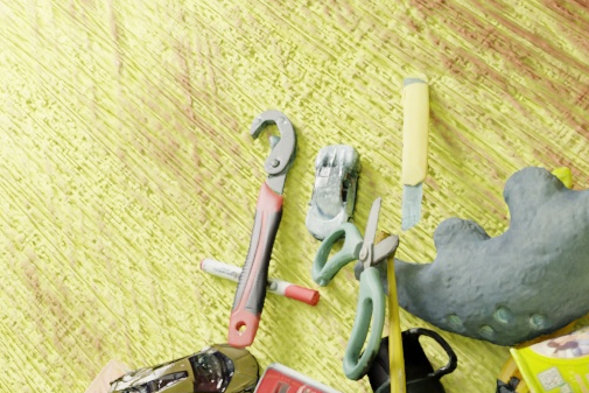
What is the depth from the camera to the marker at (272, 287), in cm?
110.8
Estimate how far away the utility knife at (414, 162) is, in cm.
105.0
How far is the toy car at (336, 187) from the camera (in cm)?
109.4
